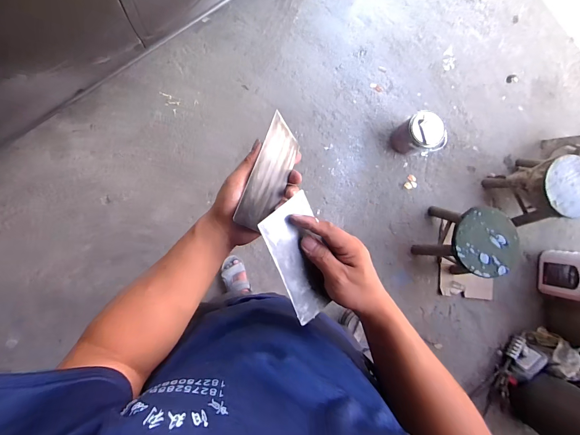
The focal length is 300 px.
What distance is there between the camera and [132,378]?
325mm

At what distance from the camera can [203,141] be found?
133.7 centimetres

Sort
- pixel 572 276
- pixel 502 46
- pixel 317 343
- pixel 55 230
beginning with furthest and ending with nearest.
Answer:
pixel 502 46
pixel 572 276
pixel 55 230
pixel 317 343

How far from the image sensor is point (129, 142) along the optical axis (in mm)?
1252

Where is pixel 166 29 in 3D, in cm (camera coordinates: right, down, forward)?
(-42.2, -64.0, 96.9)

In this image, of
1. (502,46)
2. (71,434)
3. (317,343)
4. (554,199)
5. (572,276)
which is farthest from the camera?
(502,46)

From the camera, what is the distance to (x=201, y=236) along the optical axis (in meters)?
0.354

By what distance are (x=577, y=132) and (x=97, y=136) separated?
2.287 metres

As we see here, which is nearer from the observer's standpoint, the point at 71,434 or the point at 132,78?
the point at 71,434

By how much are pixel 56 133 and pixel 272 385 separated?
1.424m

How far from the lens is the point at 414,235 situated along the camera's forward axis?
1.489 meters

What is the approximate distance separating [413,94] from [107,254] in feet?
5.197

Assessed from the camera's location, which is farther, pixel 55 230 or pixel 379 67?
pixel 379 67

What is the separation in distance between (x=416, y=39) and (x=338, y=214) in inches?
38.18

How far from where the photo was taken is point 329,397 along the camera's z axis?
11.89 inches

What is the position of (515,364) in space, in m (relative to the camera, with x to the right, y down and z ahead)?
(1.035, 0.677, 1.543)

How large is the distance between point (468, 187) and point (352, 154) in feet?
1.953

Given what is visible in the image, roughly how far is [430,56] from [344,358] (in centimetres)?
166.8

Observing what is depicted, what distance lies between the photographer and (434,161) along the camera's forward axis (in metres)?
1.515

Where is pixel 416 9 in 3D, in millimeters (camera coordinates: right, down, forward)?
(636, -1064, 1570)

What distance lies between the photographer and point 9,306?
1148 mm

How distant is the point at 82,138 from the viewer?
47.60 inches
